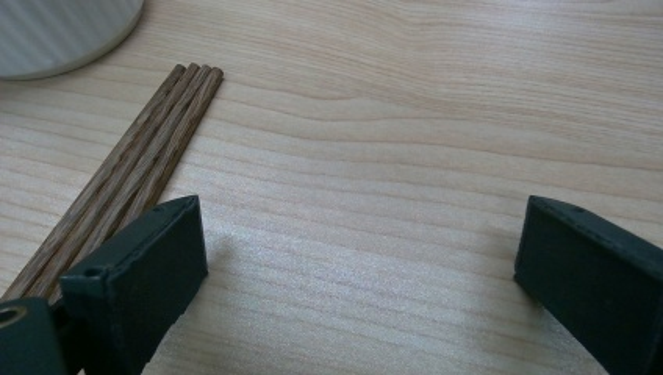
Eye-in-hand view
greater camera distance (pixel (474, 350), pixel (141, 77)):
pixel (141, 77)
pixel (474, 350) to pixel (422, 313) dist:
16 millimeters
pixel (257, 163) camera depth:
115 millimeters
distance from camera to pixel (149, 16):
149 millimeters
pixel (422, 313) distance from lens:
93 millimeters
spatial distance pixel (507, 355) to pixel (141, 77):
155 millimeters
